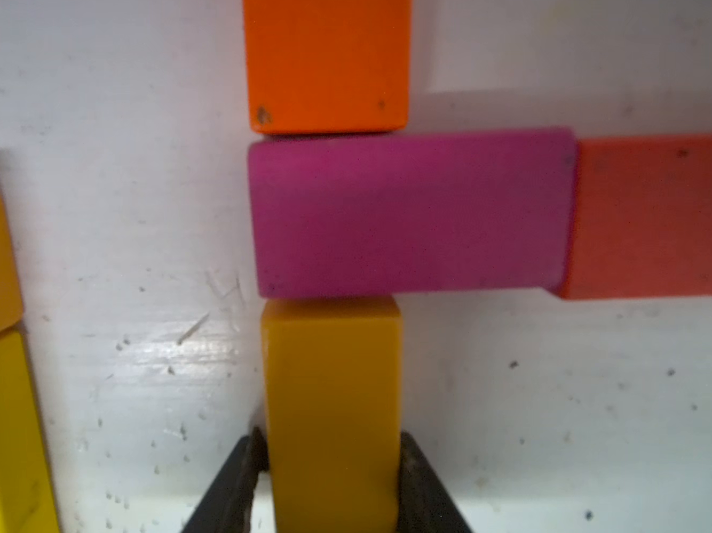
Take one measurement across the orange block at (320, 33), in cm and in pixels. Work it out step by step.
Real span ~ 2.9 cm
Edge pixels: (244, 33), (410, 33)
Span in pixels = 410 - 244 = 166 px
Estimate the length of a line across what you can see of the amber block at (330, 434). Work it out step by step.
Real span ~ 2.8 cm
Edge pixels: (267, 434), (399, 434)
Span in pixels = 399 - 267 = 132 px
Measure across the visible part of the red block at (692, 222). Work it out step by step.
Real span ~ 2.9 cm
Edge pixels: (689, 134), (695, 295)
Span in pixels = sqrt((695 - 689)**2 + (295 - 134)**2) = 161 px
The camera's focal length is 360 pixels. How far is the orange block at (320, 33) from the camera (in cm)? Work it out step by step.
Distance from the camera = focal length * real span / span in pixels = 360 * 2.9 / 166 = 6.3 cm
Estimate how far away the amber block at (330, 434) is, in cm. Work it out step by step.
Distance from the camera = focal length * real span / span in pixels = 360 * 2.8 / 132 = 7.6 cm
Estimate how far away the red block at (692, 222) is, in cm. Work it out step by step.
Distance from the camera = focal length * real span / span in pixels = 360 * 2.9 / 161 = 6.5 cm
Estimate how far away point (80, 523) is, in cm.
10.2
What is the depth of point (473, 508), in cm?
9.9
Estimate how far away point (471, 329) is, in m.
0.088
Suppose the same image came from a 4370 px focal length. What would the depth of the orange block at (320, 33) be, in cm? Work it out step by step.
Distance from the camera = focal length * real span / span in pixels = 4370 * 2.9 / 166 = 76.3 cm
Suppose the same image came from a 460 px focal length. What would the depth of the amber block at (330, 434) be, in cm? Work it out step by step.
Distance from the camera = focal length * real span / span in pixels = 460 * 2.8 / 132 = 9.8 cm
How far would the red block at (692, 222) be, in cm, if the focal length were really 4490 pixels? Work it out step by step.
Distance from the camera = focal length * real span / span in pixels = 4490 * 2.9 / 161 = 80.9 cm
